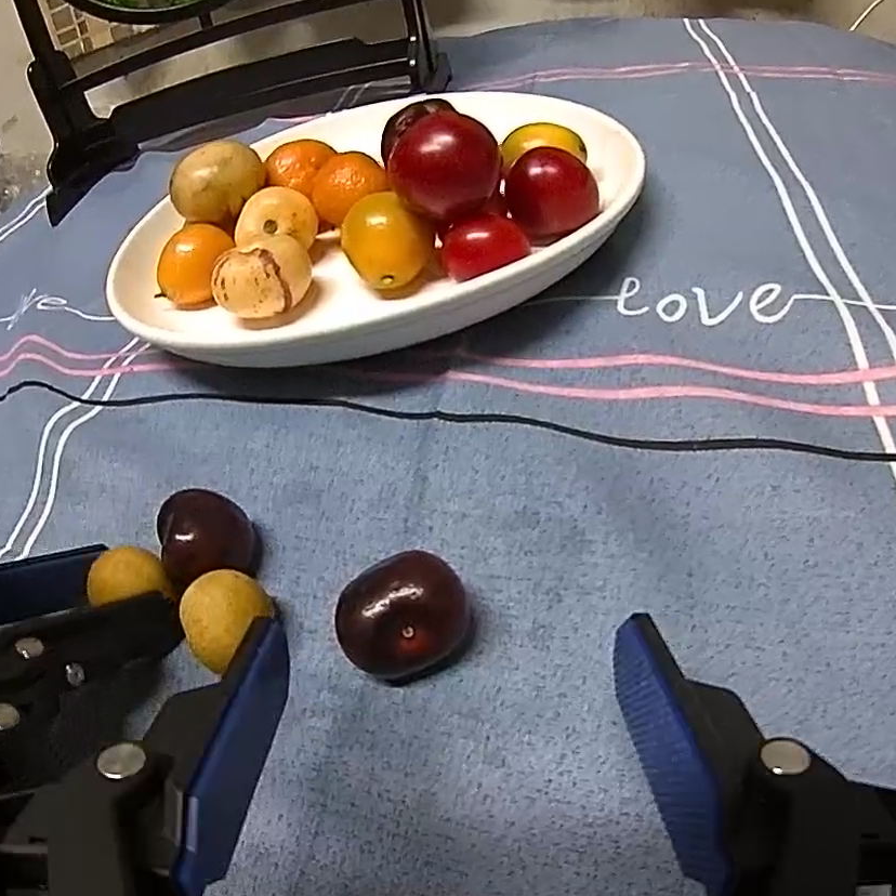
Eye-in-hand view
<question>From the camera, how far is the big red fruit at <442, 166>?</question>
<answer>Measured from the camera, the big red fruit at <442, 166> is 21.8 centimetres away.</answer>
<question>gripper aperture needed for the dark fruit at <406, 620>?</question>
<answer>The real-world width of the dark fruit at <406, 620> is close to 3.1 centimetres.</answer>
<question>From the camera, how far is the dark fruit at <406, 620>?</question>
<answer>In camera coordinates, the dark fruit at <406, 620> has a depth of 14.5 centimetres.</answer>
